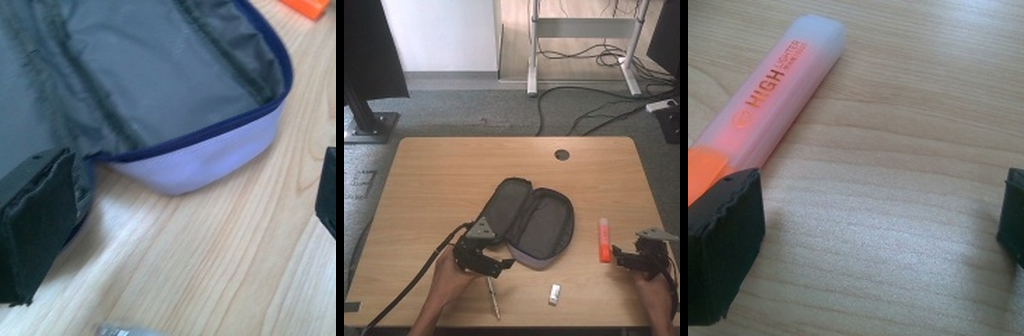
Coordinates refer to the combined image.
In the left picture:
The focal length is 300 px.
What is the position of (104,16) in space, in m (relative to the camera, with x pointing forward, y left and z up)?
(0.227, 0.047, 0.113)

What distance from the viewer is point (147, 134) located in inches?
7.06

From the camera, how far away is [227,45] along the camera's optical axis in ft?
0.728

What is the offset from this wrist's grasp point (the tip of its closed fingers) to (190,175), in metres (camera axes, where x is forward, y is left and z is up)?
(0.051, 0.001, -0.002)

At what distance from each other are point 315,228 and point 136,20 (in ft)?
0.624

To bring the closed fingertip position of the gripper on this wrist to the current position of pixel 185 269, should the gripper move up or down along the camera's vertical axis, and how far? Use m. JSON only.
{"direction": "down", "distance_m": 0.050}

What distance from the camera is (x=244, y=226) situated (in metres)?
0.169

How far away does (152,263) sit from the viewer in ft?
0.505

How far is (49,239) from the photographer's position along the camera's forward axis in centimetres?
8.5

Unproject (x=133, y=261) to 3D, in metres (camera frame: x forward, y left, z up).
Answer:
(0.154, 0.017, -0.047)

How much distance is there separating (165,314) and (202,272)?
27 millimetres

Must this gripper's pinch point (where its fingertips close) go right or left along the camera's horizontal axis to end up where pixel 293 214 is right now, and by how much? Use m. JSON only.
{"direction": "right", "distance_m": 0.060}

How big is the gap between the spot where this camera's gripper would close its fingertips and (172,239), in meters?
0.062

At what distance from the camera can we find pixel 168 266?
0.154 meters

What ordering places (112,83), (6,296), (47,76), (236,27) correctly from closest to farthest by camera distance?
(6,296)
(47,76)
(112,83)
(236,27)

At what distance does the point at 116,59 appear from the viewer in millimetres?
208

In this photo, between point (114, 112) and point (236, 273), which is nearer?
point (236, 273)

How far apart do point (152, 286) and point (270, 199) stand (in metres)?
0.085

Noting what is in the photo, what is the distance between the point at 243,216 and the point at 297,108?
9.7 centimetres

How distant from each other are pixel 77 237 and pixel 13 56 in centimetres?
10.0

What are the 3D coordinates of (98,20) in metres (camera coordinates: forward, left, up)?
(0.224, 0.051, 0.108)

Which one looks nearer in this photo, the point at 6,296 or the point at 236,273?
the point at 6,296

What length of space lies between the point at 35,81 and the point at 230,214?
0.124m

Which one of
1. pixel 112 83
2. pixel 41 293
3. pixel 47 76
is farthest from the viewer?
pixel 112 83

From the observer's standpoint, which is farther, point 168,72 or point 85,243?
point 168,72

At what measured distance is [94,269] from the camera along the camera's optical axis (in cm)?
15.0

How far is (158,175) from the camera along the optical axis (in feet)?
0.515
